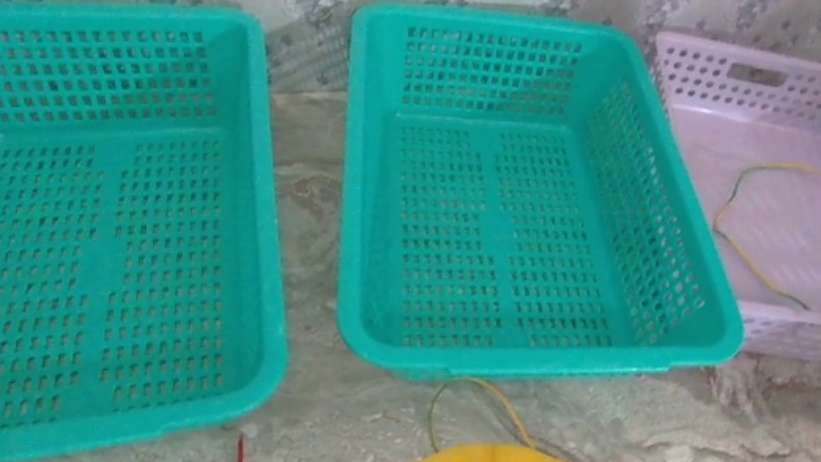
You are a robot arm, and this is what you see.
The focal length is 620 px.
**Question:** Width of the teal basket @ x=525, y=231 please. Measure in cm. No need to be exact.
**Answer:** Somewhere near 26 cm.

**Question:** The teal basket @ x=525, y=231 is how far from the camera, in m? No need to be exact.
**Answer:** Looks like 0.56 m.

